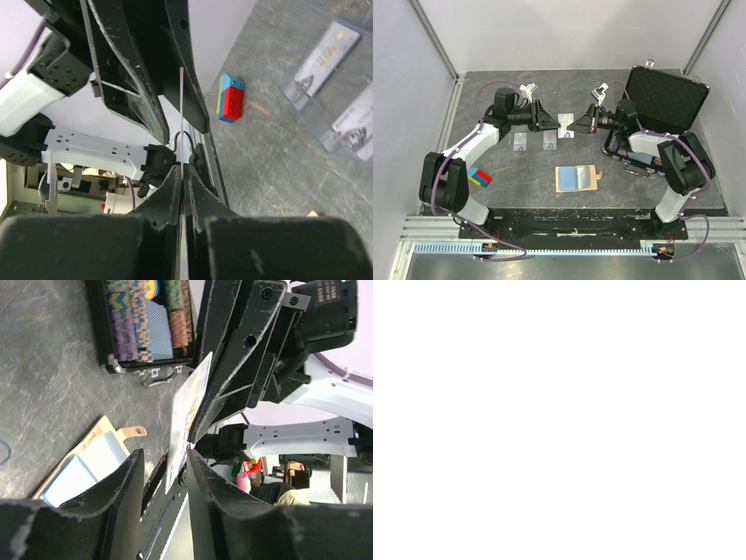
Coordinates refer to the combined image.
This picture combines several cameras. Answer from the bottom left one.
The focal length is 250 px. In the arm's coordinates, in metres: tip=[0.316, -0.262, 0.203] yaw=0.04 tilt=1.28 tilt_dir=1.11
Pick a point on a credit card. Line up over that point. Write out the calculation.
Credit card: pixel (186, 414)
Where the gripper would land: (1, 452)
Error right in the image ≈ 0.007 m
Error up in the image ≈ 0.022 m
Image right, in the arm's axes = (cos(yaw), sin(yaw)) = (cos(0.04), sin(0.04)) = (0.999, 0.040)
Image up, in the arm's axes = (-sin(yaw), cos(yaw)) = (-0.040, 0.999)
Move = error right × image right + error up × image up = 0.007 × (0.999, 0.040) + 0.022 × (-0.040, 0.999) = (0.006, 0.022) m
Goal = tip + move = (0.316, -0.262) + (0.006, 0.022) = (0.322, -0.240) m
Length of the move = √(0.006² + 0.022²) = 0.023 m
Lined up before moving (within 0.02 m)? 0.023 ≥ 0.02, so no
